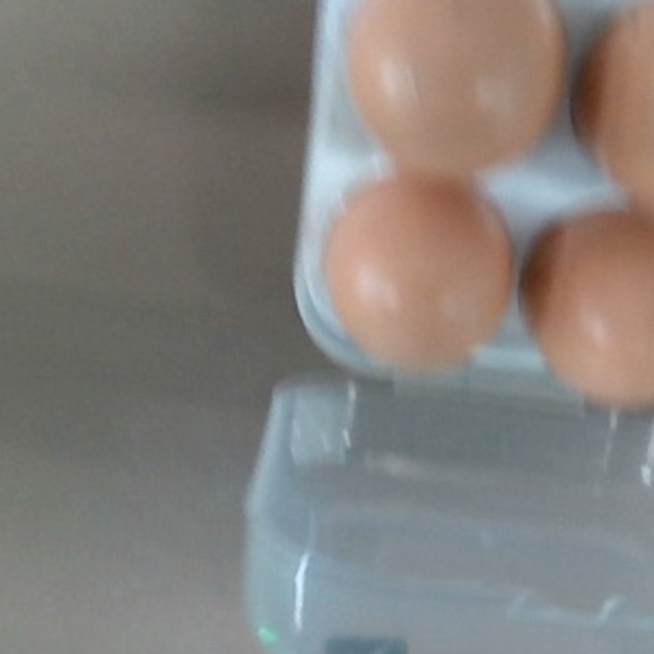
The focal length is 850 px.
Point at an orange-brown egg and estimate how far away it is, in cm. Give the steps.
Location: (453, 53)
Endpoints: (346, 61), (565, 61)
Span in pixels = 565 − 346 = 219 px
True span ≈ 3.9 cm
Depth = focal length × true span / span in pixels = 850 × 3.9 / 219 = 15.1 cm
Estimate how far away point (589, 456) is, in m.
0.248
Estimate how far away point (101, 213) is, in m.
0.220
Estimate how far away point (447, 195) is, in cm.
17.0
